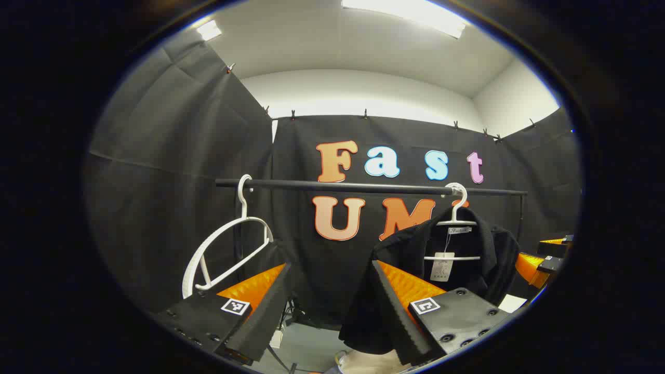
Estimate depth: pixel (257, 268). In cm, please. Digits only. 74.3
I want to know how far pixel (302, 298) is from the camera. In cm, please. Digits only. 94.7
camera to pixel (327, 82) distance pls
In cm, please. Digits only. 175.1
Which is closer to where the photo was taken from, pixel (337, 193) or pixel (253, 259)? pixel (253, 259)
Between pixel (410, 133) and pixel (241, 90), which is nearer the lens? pixel (241, 90)
